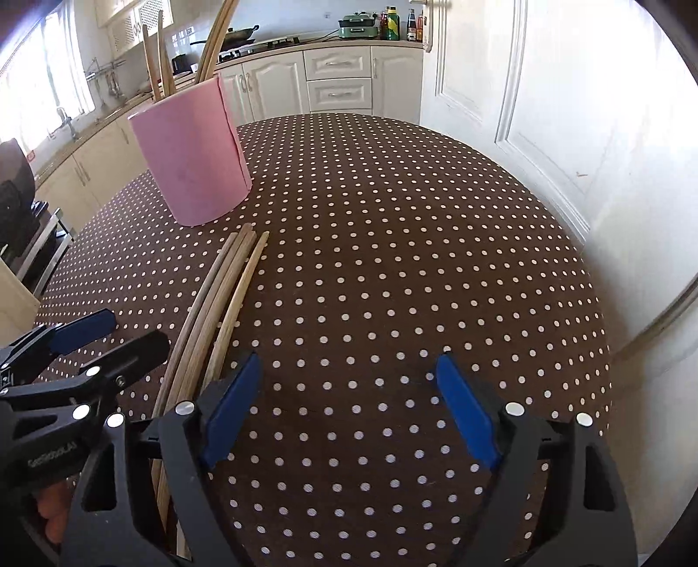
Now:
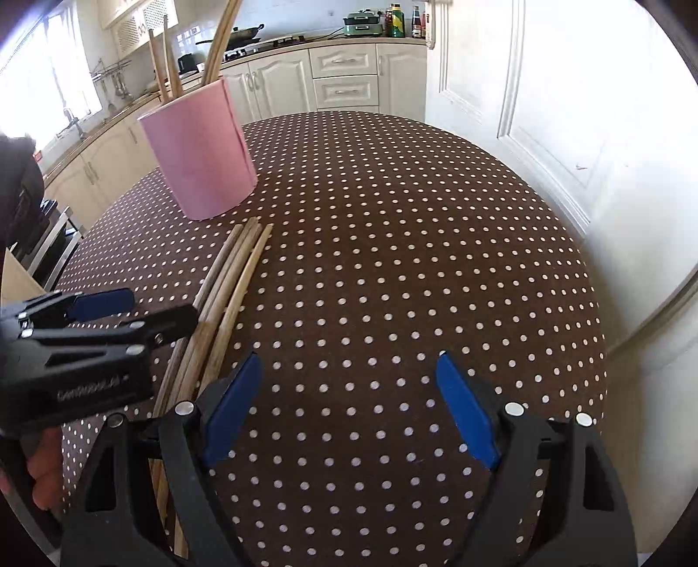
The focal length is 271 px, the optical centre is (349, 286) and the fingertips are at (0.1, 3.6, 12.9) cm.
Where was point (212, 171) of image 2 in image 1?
[204, 174]
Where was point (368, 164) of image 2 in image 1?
[367, 168]
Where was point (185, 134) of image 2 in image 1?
[177, 134]
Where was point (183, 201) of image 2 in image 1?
[174, 206]
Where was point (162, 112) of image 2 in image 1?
[152, 111]
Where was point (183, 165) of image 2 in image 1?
[174, 168]
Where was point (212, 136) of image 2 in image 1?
[205, 137]
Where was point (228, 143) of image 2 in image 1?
[221, 144]
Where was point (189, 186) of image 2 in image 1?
[181, 190]
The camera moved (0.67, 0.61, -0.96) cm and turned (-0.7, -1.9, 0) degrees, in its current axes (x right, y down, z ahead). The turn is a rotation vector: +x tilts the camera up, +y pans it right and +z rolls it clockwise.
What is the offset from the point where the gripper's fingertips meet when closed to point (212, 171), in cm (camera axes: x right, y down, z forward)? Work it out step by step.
Same point in image 1: (204, 174)
Lens distortion: too large to triangulate
Estimated depth ≈ 19.3 cm
Right of the camera ≈ -11.6 cm
Down from the camera ≈ -9.7 cm
From the fingertips = (right, down, depth) − fingertips = (-11.6, -9.7, 19.3) − (0.1, 3.6, 12.9) = (-11.7, -13.3, 6.4) cm
Would the fingertips close on that exact spot? no
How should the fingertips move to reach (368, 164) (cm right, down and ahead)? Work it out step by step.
Same point in image 1: (367, 168)
Lens distortion: small
Without the rotation = (367, 168) rotated by (0.7, 1.9, 0) degrees = (376, 164)
Disparity in x = 376 − 368 = 8 px, too small to triangulate
Estimated depth ≈ 24.8 cm
Right of the camera ≈ 1.9 cm
Down from the camera ≈ -12.1 cm
From the fingertips = (right, down, depth) − fingertips = (1.9, -12.1, 24.8) − (0.1, 3.6, 12.9) = (1.8, -15.7, 11.9) cm
Would the fingertips close on that exact spot? no
